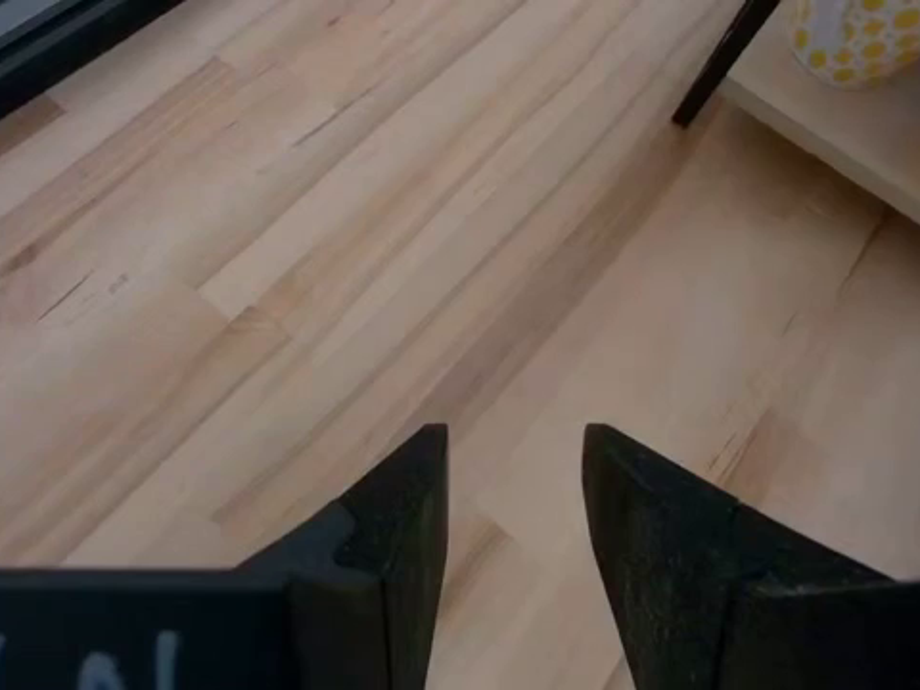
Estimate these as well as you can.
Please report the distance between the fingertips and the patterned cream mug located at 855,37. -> From the end effector fingertips to the patterned cream mug located at 855,37 it is 329 mm.
